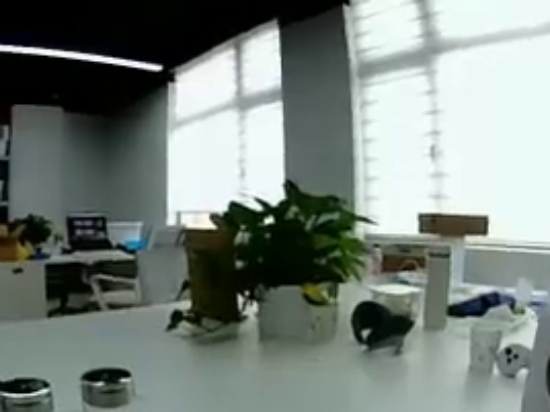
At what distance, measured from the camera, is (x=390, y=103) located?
2.656 metres

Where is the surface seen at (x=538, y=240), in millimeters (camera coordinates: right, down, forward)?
(1407, 139, 1975)

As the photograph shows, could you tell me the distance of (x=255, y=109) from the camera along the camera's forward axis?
3560 millimetres

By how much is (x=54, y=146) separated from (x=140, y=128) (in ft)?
3.766

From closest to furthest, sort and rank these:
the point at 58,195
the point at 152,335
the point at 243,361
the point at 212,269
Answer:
the point at 243,361, the point at 152,335, the point at 212,269, the point at 58,195

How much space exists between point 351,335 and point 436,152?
67.67 inches

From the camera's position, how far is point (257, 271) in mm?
990

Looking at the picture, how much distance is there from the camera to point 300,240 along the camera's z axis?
0.960m

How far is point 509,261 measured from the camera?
2.054 m

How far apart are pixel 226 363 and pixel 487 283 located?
1.852m

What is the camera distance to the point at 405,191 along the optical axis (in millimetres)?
2575

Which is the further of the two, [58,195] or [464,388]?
[58,195]

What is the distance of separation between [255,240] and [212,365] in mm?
318

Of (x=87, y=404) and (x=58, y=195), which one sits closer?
(x=87, y=404)

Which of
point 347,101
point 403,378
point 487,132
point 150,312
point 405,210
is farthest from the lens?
point 347,101

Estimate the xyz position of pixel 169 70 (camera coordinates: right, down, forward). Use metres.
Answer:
(-1.097, -1.493, 4.456)

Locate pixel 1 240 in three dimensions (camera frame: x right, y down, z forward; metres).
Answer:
(-1.855, 0.208, 2.521)

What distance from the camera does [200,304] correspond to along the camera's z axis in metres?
1.148

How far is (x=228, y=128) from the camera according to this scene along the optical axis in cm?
379.7

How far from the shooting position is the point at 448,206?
2370 millimetres

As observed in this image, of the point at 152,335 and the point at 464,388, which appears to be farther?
the point at 152,335

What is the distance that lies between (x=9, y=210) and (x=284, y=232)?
4.501 meters

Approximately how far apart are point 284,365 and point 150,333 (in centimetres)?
38.2
